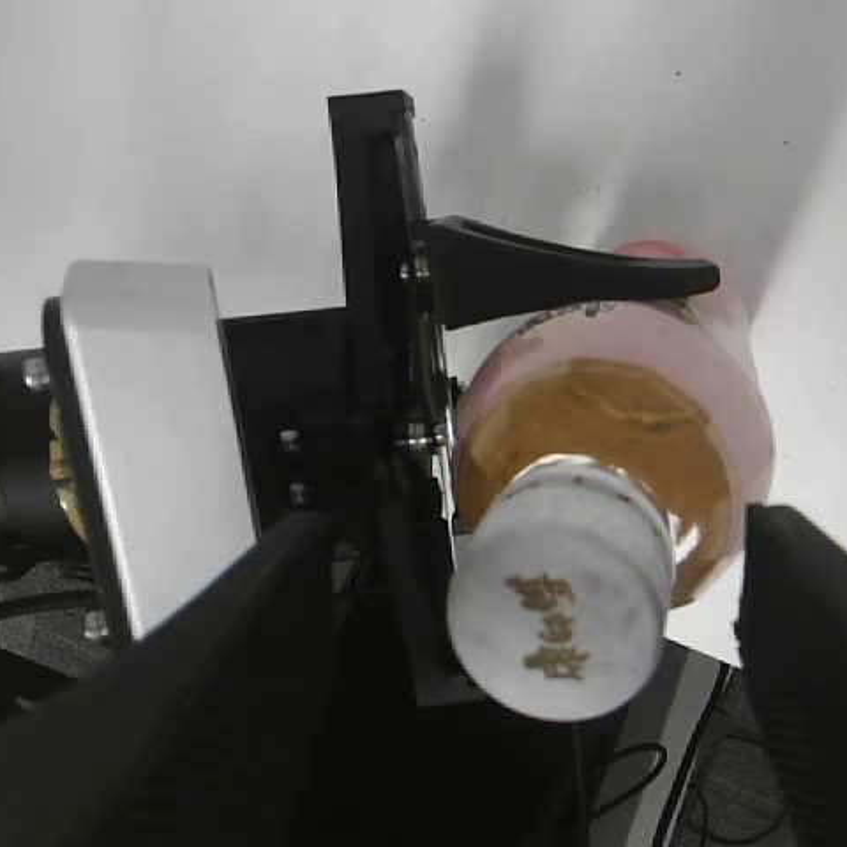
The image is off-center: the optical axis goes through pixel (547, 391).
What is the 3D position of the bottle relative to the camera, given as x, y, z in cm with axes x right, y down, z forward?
(1.1, 0.9, 13.8)
